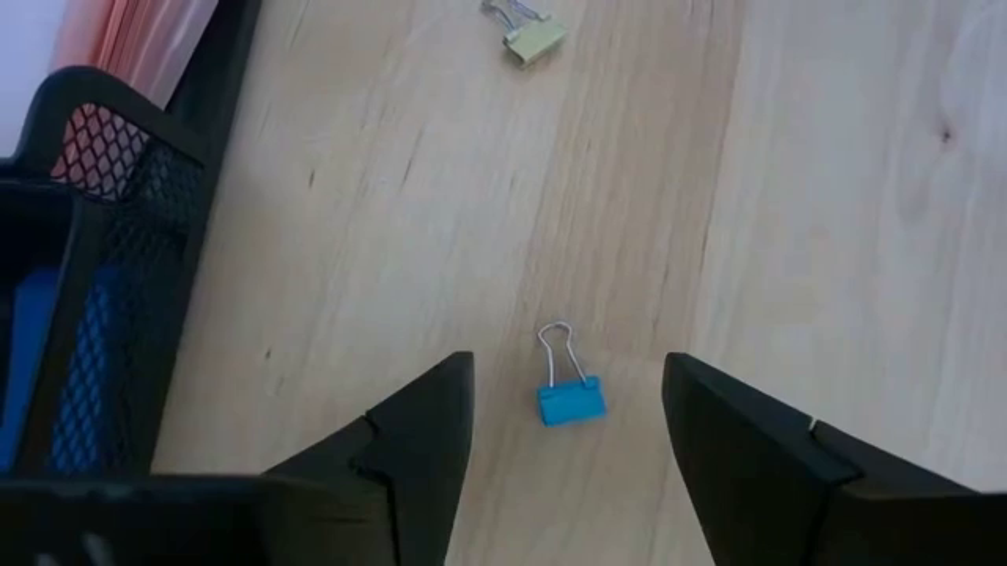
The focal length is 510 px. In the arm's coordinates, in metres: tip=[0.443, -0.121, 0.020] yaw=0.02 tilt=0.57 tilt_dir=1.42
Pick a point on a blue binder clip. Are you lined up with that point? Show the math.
Blue binder clip: pixel (570, 398)
Going straight down, the gripper lands at: (536, 380)
Gap right in the picture: about 0.008 m
Gap up in the picture: about -0.004 m
Picture right, in the arm's axes = (cos(yaw), sin(yaw)) = (cos(0.02), sin(0.02)) = (1.000, 0.020)
Picture up, in the arm's axes = (-sin(yaw), cos(yaw)) = (-0.020, 1.000)
Move = gap right * picture right + gap up * picture up = 0.008 * (1.000, 0.020) + (-0.004) * (-0.020, 1.000) = (0.008, -0.004) m
Goal = tip + move = (0.443, -0.121) + (0.008, -0.004) = (0.451, -0.125) m
Distance to move = sqrt(0.008^2 + (-0.004)^2) = 0.009 m
Lined up (within 0.02 m)? 0.009 < 0.02, so yes
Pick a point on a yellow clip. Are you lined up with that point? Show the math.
Yellow clip: pixel (534, 36)
Going straight down, the gripper lands at: (536, 380)
Gap right in the picture: about 0.000 m
Gap up in the picture: about 0.098 m
Picture right, in the arm's axes = (cos(yaw), sin(yaw)) = (cos(0.02), sin(0.02)) = (1.000, 0.020)
Picture up, in the arm's axes = (-sin(yaw), cos(yaw)) = (-0.020, 1.000)
Move = gap right * picture right + gap up * picture up = 0.000 * (1.000, 0.020) + 0.098 * (-0.020, 1.000) = (-0.002, 0.098) m
Goal = tip + move = (0.443, -0.121) + (-0.002, 0.098) = (0.441, -0.023) m
Distance to move = sqrt((-0.002)^2 + 0.098^2) = 0.098 m
Lined up (within 0.02 m)? 0.098 >= 0.02, so no
